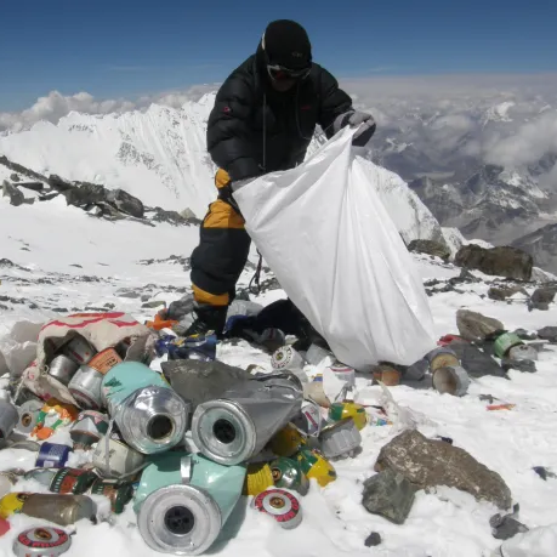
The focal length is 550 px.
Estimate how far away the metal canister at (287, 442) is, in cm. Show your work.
Edge pixels: (299, 430), (275, 454)
Real span ≈ 19.5 cm
Span in pixels = √((299 - 275)² + (454 - 430)²) = 34 px
Depth = focal length · real span / span in pixels = 550 · 19.5 / 34 = 315.4 cm
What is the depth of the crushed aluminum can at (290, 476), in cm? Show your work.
Edge pixels: (273, 480), (308, 480)
Real span ≈ 18.4 cm
Span in pixels = 308 - 273 = 35 px
Depth = focal length · real span / span in pixels = 550 · 18.4 / 35 = 289.1 cm
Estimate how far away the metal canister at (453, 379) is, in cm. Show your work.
Edge pixels: (431, 381), (470, 381)
Real span ≈ 28.8 cm
Span in pixels = 470 - 431 = 39 px
Depth = focal length · real span / span in pixels = 550 · 28.8 / 39 = 406.2 cm
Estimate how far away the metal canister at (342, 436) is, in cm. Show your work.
Edge pixels: (319, 447), (360, 434)
Real span ≈ 25.4 cm
Span in pixels = √((360 - 319)² + (447 - 434)²) = 43 px
Depth = focal length · real span / span in pixels = 550 · 25.4 / 43 = 324.9 cm
